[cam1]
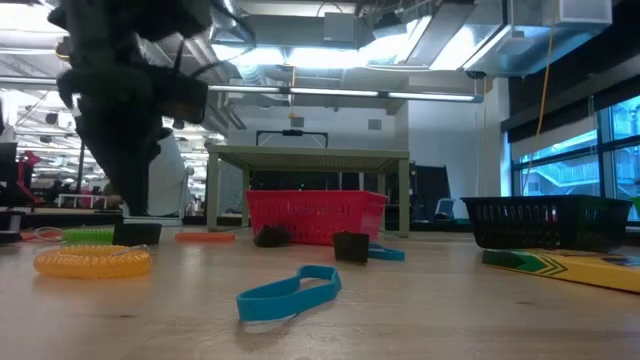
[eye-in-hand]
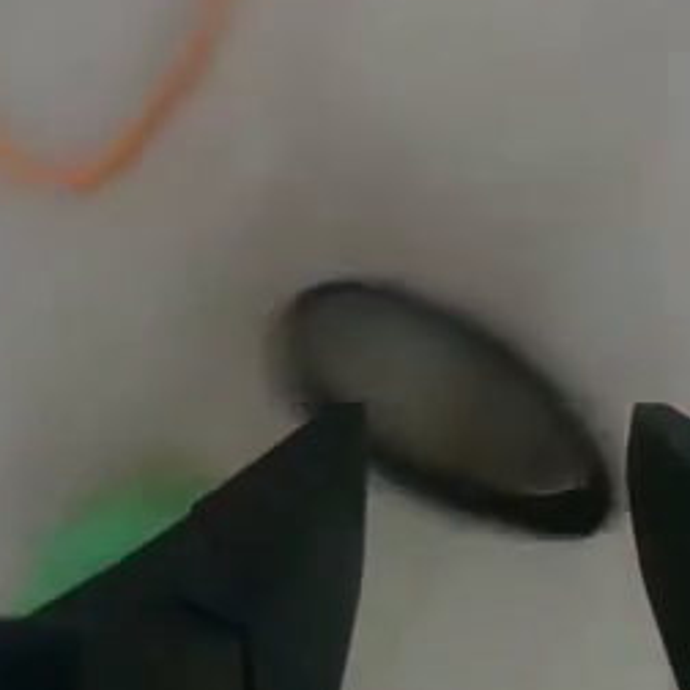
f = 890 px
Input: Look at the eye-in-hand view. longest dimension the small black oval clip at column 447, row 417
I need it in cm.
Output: In the real world, the longest dimension of the small black oval clip at column 447, row 417 is about 5.9 centimeters.
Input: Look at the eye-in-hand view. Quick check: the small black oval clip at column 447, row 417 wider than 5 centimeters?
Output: no
